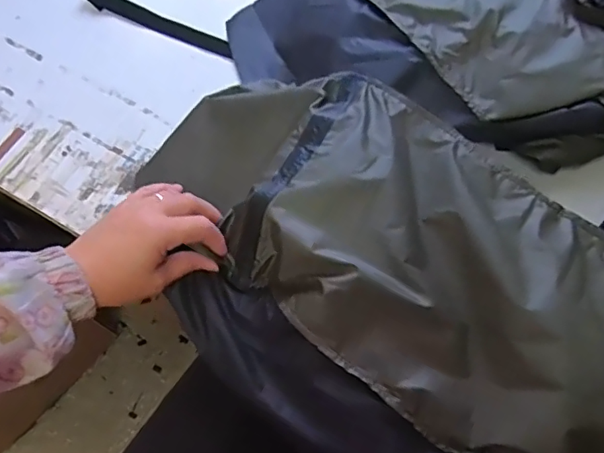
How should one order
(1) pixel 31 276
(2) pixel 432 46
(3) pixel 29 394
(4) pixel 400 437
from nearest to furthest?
1. (1) pixel 31 276
2. (4) pixel 400 437
3. (2) pixel 432 46
4. (3) pixel 29 394

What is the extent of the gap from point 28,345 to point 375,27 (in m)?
0.410

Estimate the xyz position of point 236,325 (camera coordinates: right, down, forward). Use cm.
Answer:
(-5.7, 8.7, 44.7)

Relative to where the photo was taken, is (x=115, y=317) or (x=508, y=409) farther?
(x=115, y=317)

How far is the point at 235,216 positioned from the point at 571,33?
338mm

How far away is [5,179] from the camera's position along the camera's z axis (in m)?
0.527

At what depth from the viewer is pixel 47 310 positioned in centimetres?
36.4

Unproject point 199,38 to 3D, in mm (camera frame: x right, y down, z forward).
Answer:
(-113, -205, 602)

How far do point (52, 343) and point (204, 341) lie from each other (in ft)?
0.420

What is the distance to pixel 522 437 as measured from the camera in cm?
37.5

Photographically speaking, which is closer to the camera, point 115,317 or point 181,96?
point 181,96

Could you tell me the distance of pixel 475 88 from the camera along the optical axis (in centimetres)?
48.8

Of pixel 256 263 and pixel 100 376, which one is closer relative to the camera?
pixel 256 263

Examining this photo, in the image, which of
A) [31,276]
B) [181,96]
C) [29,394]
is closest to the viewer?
[31,276]

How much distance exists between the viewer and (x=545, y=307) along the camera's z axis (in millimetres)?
386

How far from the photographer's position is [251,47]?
0.577 metres

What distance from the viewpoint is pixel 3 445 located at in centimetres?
110.8

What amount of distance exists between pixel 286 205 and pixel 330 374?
14.2 centimetres

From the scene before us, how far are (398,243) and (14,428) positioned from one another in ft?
3.528

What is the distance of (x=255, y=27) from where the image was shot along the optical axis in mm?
584

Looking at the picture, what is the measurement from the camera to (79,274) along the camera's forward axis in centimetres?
38.0

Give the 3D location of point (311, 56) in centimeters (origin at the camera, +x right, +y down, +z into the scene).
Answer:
(0.9, -17.0, 54.7)

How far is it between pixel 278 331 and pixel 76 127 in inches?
12.00
